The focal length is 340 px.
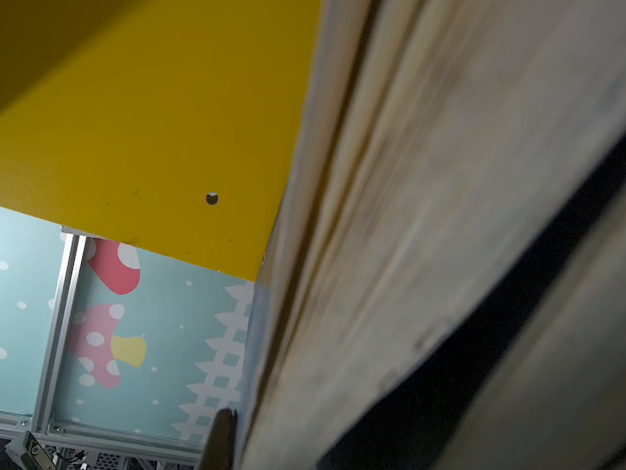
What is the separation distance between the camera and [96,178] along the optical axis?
142 millimetres

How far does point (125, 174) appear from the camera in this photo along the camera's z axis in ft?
0.47

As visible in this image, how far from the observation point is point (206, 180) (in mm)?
156

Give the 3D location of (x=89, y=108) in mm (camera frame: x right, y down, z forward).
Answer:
(-96, -51, 131)

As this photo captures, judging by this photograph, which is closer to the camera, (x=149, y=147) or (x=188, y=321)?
(x=149, y=147)

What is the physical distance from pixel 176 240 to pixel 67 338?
58.6 cm

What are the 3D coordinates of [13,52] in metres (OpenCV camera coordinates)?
(-0.118, -0.068, 0.116)

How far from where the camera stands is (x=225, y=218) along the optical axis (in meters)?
0.17

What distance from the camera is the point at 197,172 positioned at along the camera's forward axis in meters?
0.15

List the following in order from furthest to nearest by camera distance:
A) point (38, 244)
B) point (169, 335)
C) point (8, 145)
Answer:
point (169, 335) > point (38, 244) > point (8, 145)

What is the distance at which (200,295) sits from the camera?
603 millimetres

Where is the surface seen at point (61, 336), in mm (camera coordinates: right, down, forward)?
(-450, 171, 536)

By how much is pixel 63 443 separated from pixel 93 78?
803 millimetres

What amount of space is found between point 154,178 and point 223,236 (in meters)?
0.04

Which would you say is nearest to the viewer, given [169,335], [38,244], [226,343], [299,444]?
[299,444]

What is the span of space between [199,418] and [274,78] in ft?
2.52

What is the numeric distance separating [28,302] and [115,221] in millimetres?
560

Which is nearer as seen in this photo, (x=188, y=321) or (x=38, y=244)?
(x=38, y=244)

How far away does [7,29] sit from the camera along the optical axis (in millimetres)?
113

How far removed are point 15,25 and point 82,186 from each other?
0.203 ft

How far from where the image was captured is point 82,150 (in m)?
0.14

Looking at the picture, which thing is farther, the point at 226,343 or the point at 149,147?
the point at 226,343

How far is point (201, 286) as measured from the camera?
23.46 inches
